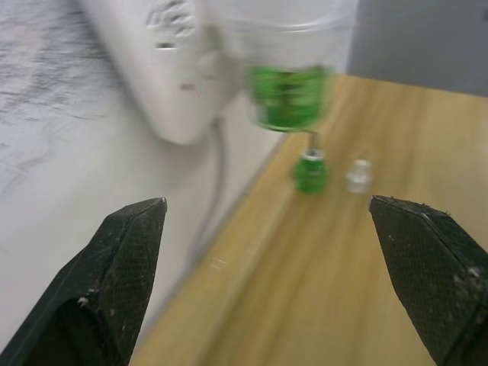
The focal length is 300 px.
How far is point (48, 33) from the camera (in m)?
0.141
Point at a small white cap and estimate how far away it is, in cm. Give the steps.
Location: (358, 177)
Endpoints: (359, 159), (359, 193)
Apparent size = 193 - 159 = 34 px
Real size ≈ 4.4 cm
Distance from the camera = focal length · real size / apparent size = 300 · 4.4 / 34 = 38.8 cm
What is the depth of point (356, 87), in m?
0.577
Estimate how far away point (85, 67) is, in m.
0.160
